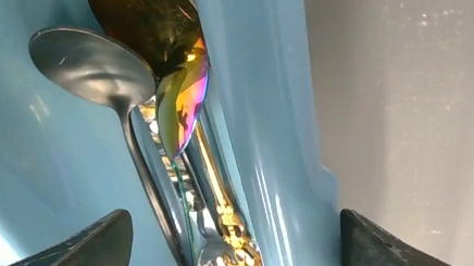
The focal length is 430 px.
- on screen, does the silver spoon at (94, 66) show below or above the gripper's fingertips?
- The silver spoon at (94, 66) appears above the gripper's fingertips in the photo.
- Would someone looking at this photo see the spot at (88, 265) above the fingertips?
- No.
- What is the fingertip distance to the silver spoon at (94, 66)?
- About 81 mm straight-line.
